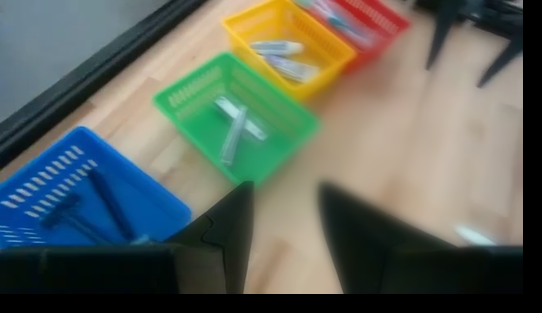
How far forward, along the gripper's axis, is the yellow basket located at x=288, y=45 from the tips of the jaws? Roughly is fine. 32 cm along the approach axis.
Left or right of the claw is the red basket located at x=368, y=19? right
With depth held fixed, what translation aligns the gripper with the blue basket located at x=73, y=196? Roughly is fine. Just 21 cm to the left and 9 cm down.
